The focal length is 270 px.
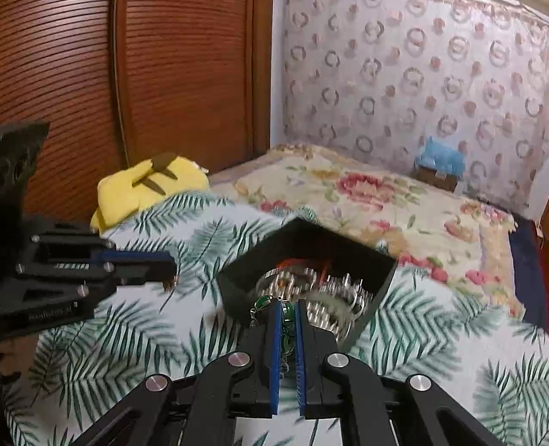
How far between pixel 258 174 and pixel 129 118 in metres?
0.59

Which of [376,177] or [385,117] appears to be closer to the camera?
[376,177]

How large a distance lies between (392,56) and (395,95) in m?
0.32

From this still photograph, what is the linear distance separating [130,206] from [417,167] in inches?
70.46

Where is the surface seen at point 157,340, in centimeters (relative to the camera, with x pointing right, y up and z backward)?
(-11.9, -11.5, -22.8)

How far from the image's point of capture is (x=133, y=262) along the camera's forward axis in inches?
6.04

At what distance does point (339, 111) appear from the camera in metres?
1.96

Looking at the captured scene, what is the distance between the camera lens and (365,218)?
91.8cm

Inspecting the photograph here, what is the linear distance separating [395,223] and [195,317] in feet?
2.76

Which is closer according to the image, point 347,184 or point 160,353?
point 160,353

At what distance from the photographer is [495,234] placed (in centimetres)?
83.4

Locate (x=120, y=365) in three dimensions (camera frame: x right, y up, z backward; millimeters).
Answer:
(-153, -135, -199)

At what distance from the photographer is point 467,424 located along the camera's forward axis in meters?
0.04

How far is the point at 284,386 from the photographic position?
19.2 cm

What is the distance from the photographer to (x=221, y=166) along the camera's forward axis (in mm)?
1282

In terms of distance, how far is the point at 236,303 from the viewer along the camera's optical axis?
8.84 inches

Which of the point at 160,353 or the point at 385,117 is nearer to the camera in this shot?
the point at 160,353
